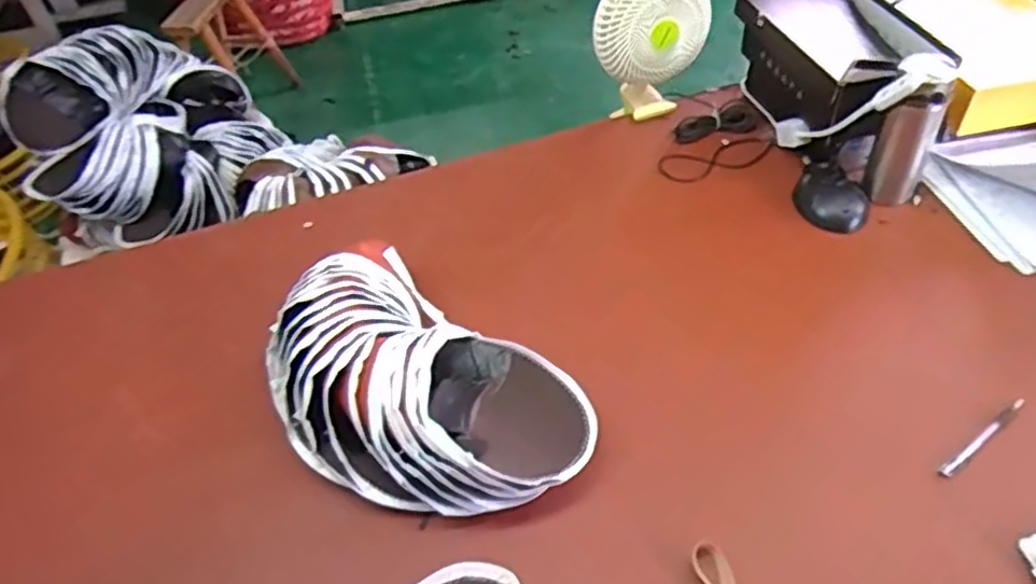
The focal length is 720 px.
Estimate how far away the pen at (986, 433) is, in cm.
83.7
